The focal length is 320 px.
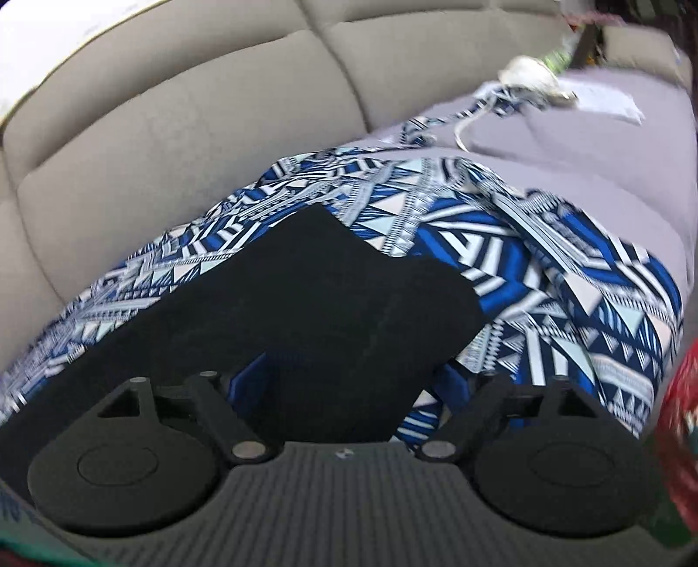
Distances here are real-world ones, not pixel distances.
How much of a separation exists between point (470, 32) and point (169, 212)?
81.9cm

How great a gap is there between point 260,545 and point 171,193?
49.2cm

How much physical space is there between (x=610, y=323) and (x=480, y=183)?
157mm

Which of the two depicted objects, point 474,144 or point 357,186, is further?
point 474,144

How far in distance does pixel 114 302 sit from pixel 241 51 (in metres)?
0.452

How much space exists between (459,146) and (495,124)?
0.087m

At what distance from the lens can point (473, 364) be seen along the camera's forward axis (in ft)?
0.473

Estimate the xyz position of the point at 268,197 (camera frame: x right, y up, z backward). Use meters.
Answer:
(-0.093, 0.096, -0.372)

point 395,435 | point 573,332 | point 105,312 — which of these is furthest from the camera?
point 105,312

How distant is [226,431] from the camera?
2.51 inches

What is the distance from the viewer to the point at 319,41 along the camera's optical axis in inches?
19.80

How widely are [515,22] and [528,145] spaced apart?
0.787m

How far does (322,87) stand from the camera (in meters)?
0.503

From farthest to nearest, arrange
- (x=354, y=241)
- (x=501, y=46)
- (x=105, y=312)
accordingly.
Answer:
(x=501, y=46)
(x=105, y=312)
(x=354, y=241)

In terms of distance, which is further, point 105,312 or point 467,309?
point 105,312

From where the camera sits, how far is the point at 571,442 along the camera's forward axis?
5.0cm

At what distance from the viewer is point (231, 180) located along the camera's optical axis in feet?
1.505

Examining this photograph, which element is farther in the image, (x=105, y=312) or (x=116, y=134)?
(x=116, y=134)

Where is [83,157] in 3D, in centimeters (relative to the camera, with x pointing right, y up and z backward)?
(-41.5, 19.0, -35.9)

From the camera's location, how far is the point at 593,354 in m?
0.126

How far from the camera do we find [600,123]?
32.8cm

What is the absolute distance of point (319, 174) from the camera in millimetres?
385

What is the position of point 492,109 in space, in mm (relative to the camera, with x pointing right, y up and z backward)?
(247, 285, -458)
